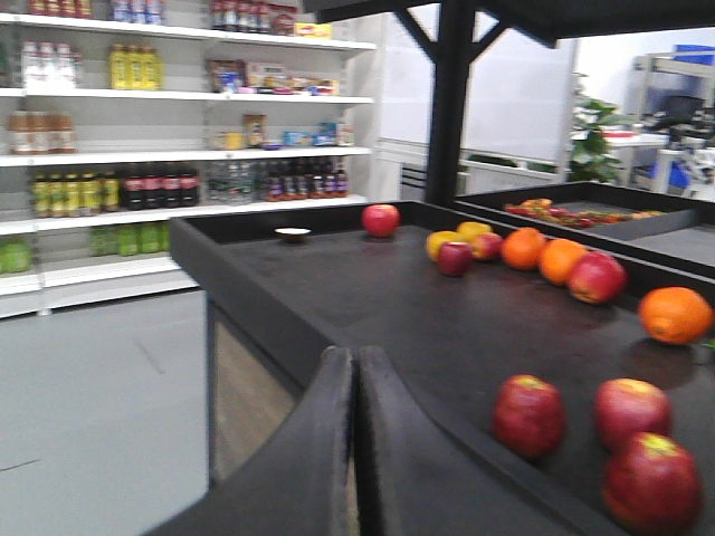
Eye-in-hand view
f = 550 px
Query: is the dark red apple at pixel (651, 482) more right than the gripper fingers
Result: Yes
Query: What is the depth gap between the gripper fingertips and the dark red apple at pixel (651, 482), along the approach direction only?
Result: About 25.0 centimetres
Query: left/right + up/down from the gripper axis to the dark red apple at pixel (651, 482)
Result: Right by 24.4 centimetres and down by 26.9 centimetres
